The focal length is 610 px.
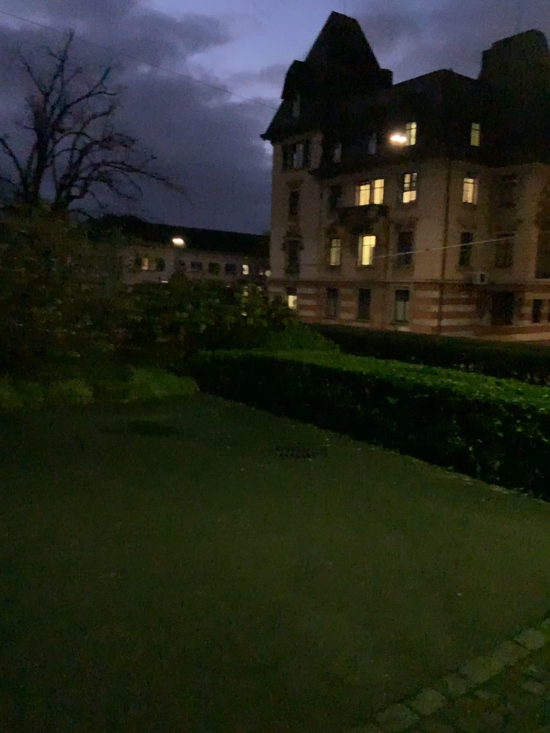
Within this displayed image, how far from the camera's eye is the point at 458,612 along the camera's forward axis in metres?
3.05

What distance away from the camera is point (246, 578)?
131 inches

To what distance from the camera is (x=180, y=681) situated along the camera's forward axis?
7.96 ft

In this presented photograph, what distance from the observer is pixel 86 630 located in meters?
2.76

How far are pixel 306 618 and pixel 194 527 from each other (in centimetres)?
129

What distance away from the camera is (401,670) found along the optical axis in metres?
2.56

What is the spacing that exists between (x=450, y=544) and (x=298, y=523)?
100 centimetres

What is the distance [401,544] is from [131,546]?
5.51 feet

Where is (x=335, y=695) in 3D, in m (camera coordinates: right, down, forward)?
(0.24, 1.32, 2.39)

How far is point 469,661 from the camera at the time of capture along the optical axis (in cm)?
264

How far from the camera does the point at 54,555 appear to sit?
11.5ft

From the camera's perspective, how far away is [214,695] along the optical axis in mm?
2348

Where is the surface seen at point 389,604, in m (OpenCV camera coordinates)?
(0.59, 1.25, 3.11)

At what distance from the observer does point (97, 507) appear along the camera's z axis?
4297 mm

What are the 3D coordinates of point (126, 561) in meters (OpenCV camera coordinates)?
(-0.84, 1.15, 3.46)
